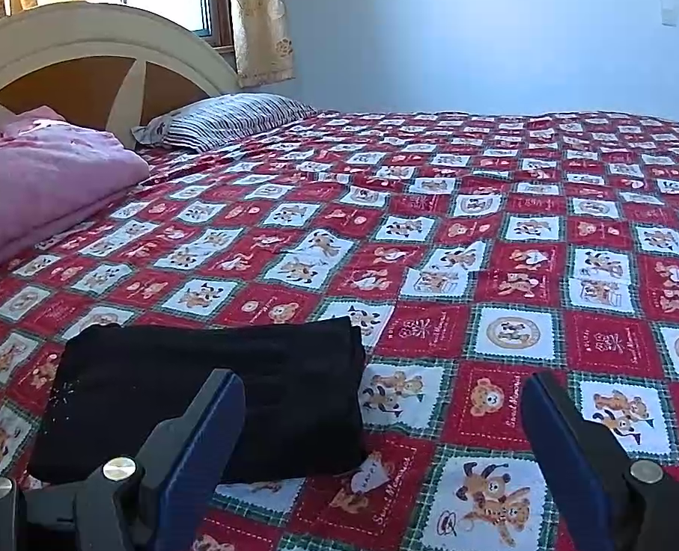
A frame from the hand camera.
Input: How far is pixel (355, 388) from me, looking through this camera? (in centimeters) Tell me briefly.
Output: Pixel (355, 388) has a depth from the camera of 33.0 centimeters.
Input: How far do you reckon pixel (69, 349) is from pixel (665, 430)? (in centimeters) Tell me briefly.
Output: A straight line from pixel (69, 349) to pixel (665, 430) would be 54.0 centimeters long.
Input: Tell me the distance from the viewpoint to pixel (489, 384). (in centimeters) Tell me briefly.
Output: The depth of pixel (489, 384) is 36.4 centimeters.
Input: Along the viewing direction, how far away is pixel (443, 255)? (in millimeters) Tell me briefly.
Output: From where the picture was taken, pixel (443, 255) is about 588 millimeters away.
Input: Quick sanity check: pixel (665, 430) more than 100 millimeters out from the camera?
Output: yes
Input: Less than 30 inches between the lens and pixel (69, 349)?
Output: yes
